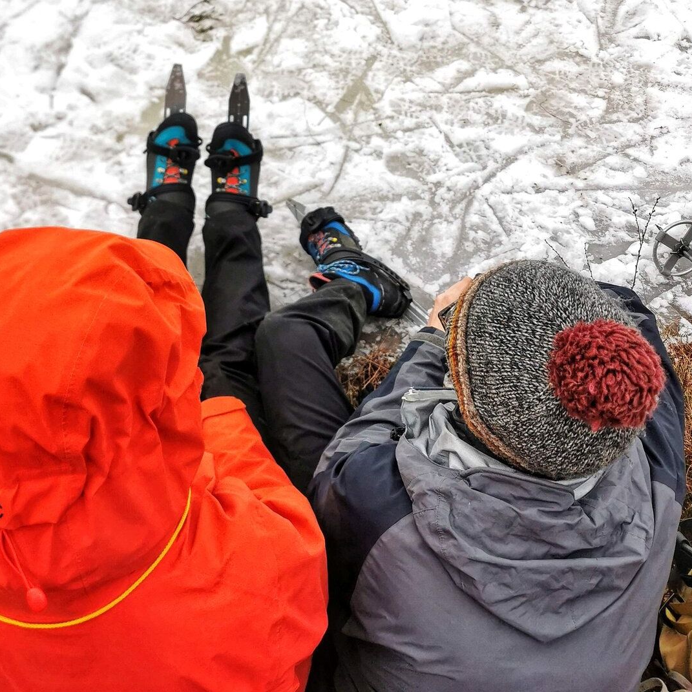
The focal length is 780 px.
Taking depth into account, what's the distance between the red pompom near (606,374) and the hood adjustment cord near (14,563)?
My estimate is 0.501 m.
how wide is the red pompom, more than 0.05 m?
Yes.
